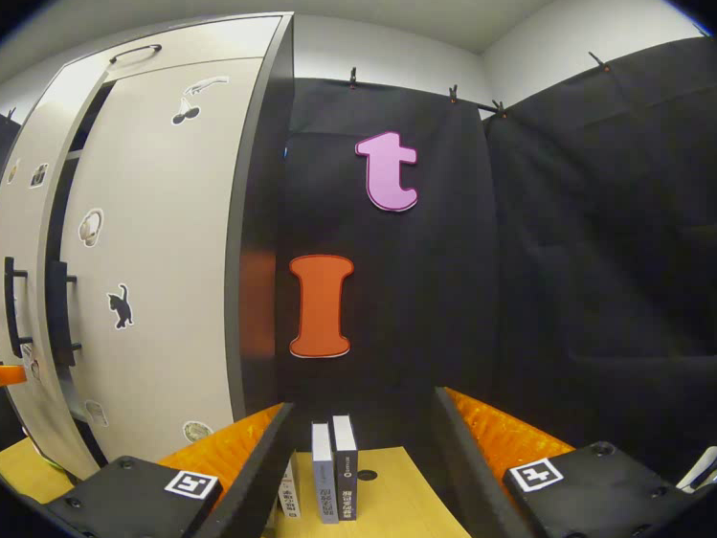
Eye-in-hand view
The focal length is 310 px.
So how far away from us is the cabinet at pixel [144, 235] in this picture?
0.282 metres
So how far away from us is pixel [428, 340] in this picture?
0.807 metres
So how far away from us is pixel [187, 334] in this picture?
0.289 metres
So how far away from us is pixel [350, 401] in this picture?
0.763 metres
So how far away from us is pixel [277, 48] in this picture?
0.328 metres
